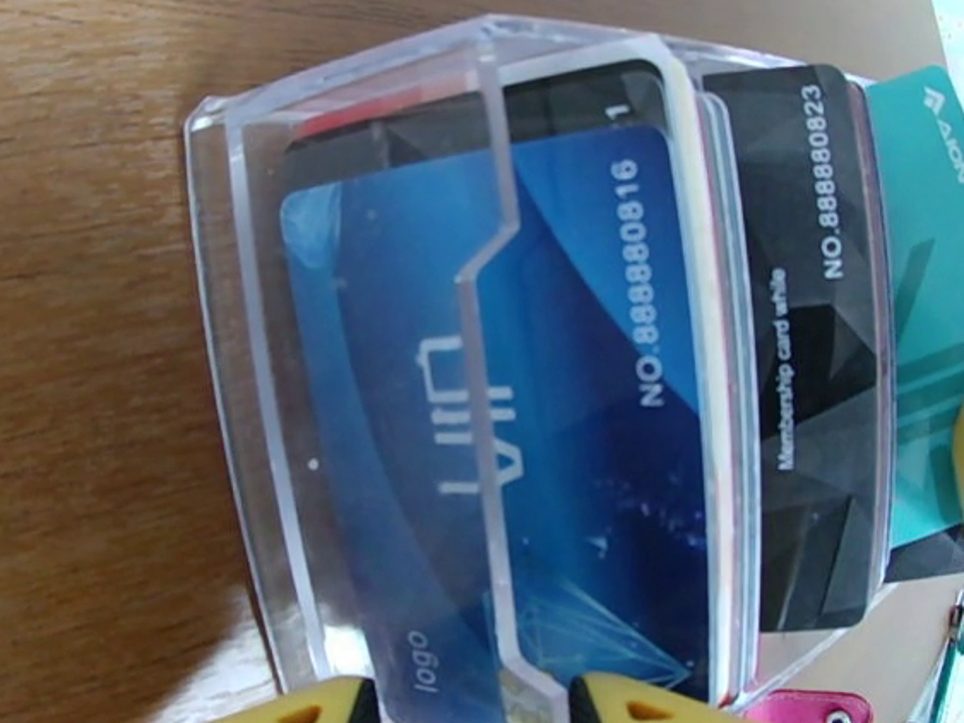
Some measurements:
If only the teal card at [959, 328] can be moved, which way, left or right, should it go in the camera image to line up with the gripper?
[A] left
[B] right
A
Pushing the teal card at [959, 328] away from the black credit card at [812, 211]: right or left, camera view?
[A] left
[B] right
B
